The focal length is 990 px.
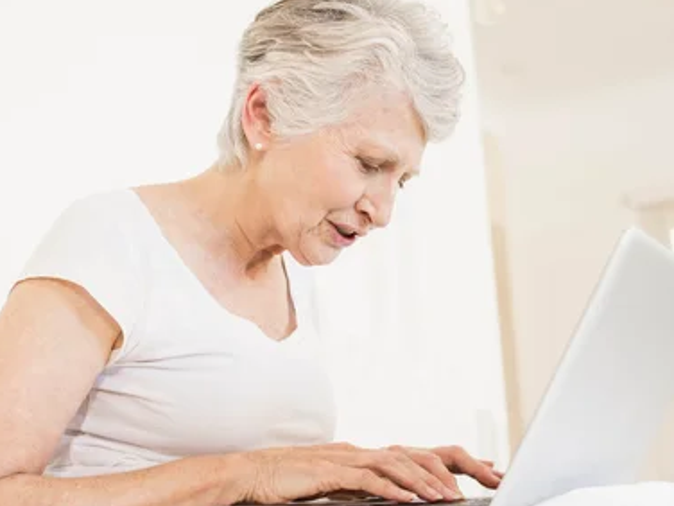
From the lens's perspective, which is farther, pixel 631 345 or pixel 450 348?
pixel 450 348

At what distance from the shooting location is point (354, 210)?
1386mm

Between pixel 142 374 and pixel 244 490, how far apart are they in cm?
23

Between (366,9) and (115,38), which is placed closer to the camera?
(366,9)

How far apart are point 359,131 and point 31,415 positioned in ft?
1.92

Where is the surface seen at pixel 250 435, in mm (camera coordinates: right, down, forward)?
(-112, 234, 1267)

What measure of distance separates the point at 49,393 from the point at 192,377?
0.71 ft

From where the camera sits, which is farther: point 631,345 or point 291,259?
point 291,259

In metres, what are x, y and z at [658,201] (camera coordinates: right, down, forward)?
(1.71, -0.27, 5.36)

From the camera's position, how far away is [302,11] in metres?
1.36

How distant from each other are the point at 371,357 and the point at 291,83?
127 centimetres

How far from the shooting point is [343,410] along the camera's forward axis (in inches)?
88.3

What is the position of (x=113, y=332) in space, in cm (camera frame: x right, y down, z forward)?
(-26, 9, 113)

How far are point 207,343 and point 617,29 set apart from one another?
165 inches

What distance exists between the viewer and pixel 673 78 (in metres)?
5.46

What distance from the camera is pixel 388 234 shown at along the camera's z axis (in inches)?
105

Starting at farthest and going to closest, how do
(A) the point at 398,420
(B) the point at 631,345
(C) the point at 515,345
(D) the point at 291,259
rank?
(C) the point at 515,345
(A) the point at 398,420
(D) the point at 291,259
(B) the point at 631,345

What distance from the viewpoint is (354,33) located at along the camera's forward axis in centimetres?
133

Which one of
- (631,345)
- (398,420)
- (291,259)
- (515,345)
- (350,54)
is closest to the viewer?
(631,345)

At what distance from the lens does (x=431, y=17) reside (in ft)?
4.55

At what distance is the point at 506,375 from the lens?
5576 mm

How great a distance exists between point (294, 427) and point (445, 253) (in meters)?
1.58

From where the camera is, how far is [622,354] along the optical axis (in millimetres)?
955
